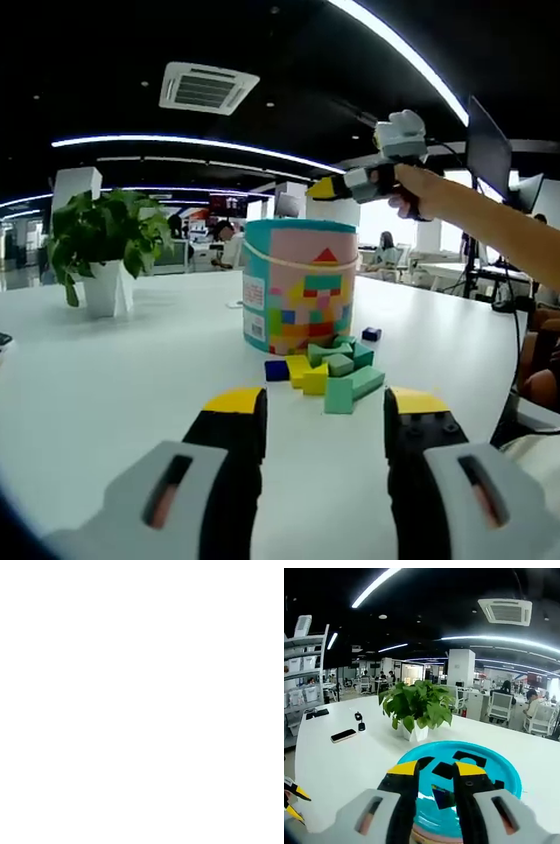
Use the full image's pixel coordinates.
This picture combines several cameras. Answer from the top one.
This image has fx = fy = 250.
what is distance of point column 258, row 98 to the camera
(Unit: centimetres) 260.9 centimetres
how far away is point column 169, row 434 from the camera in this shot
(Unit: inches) 7.3 inches
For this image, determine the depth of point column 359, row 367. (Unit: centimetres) 29.9 centimetres
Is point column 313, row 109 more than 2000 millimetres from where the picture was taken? yes
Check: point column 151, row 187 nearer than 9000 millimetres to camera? yes
